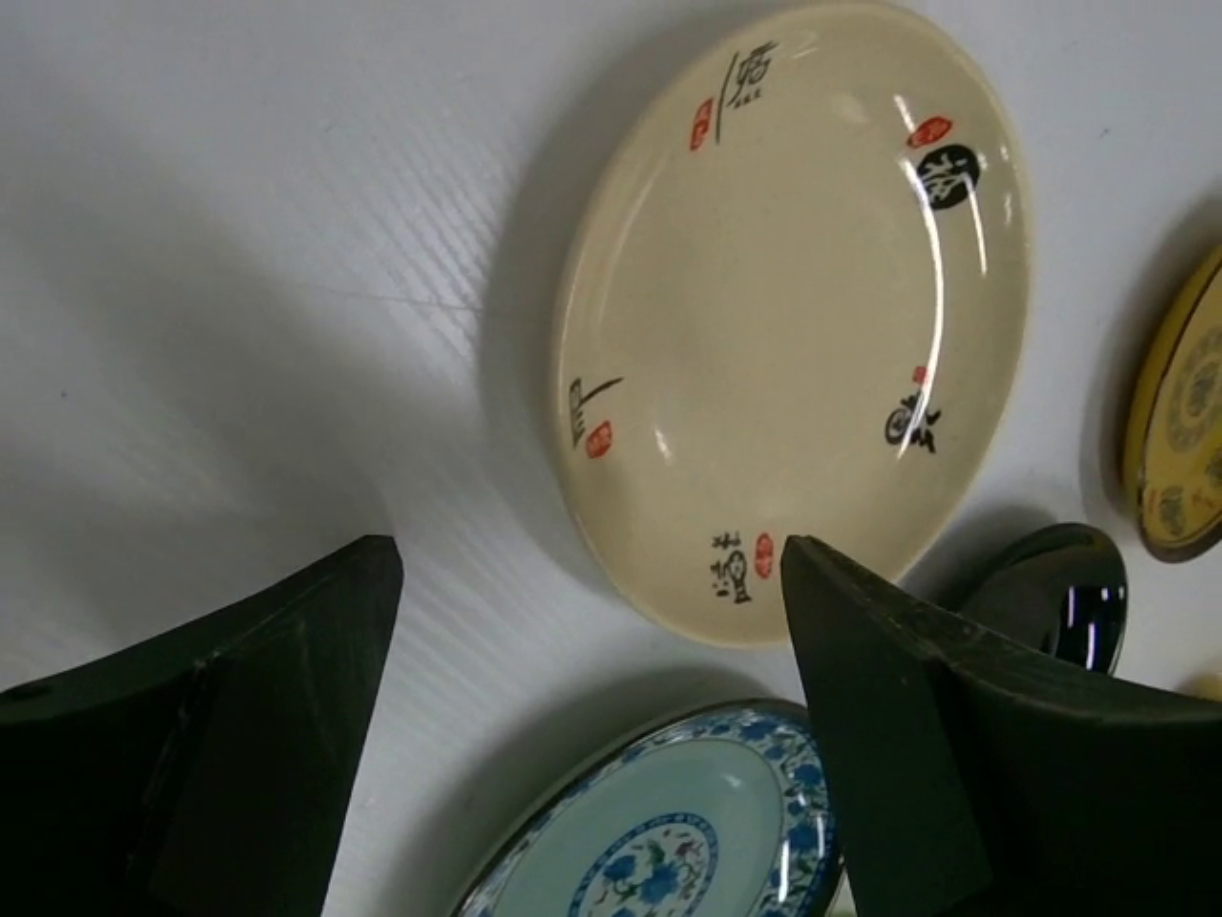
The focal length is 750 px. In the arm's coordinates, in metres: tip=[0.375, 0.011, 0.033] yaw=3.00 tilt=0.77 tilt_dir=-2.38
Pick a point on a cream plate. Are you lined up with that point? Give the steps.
Cream plate: at (793, 316)
Spot straight below the gripper: (538, 515)
Offset right in the picture ≈ 0.072 m
Offset up in the picture ≈ 0.040 m
Picture right, in the arm's axes = (cos(yaw), sin(yaw)) = (cos(3.00), sin(3.00)) = (-0.990, 0.141)
Picture up, in the arm's axes = (-sin(yaw), cos(yaw)) = (-0.141, -0.990)
Move = offset right · picture right + offset up · picture up = 0.072 · (-0.990, 0.141) + 0.040 · (-0.141, -0.990) = (-0.077, -0.029) m
Goal = tip + move = (0.375, 0.011) + (-0.077, -0.029) = (0.298, -0.018) m
Length of the move = √((-0.077)² + (-0.029)²) = 0.082 m
Lined up (within 0.02 m)? 0.082 ≥ 0.02, so no
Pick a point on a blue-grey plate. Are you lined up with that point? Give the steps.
Blue-grey plate: at (669, 841)
Spot straight below the gripper: (538, 515)
Offset right in the picture ≈ 0.038 m
Offset up in the picture ≈ -0.114 m
Picture right, in the arm's axes = (cos(yaw), sin(yaw)) = (cos(3.00), sin(3.00)) = (-0.990, 0.141)
Picture up, in the arm's axes = (-sin(yaw), cos(yaw)) = (-0.141, -0.990)
Move = offset right · picture right + offset up · picture up = 0.038 · (-0.990, 0.141) + (-0.114) · (-0.141, -0.990) = (-0.022, 0.118) m
Goal = tip + move = (0.375, 0.011) + (-0.022, 0.118) = (0.353, 0.129) m
Length of the move = √((-0.022)² + 0.118²) = 0.120 m
Lined up (within 0.02 m)? 0.120 ≥ 0.02, so no
